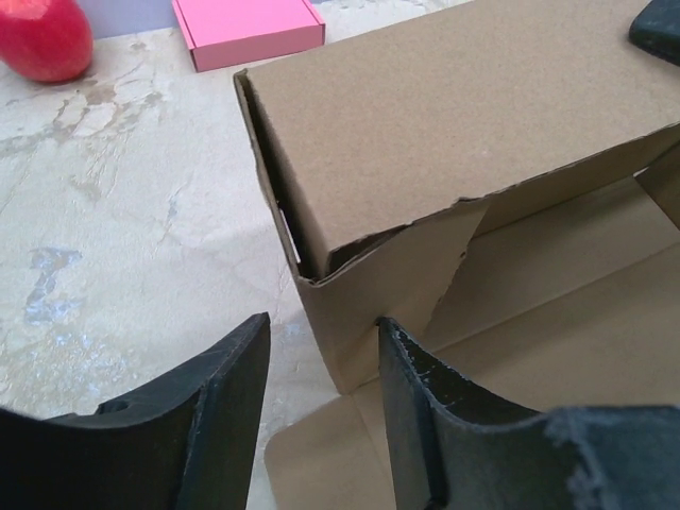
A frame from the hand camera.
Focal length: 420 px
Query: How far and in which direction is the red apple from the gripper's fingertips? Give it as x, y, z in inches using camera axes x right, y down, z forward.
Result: [-8.9, -7.8, 6.8]
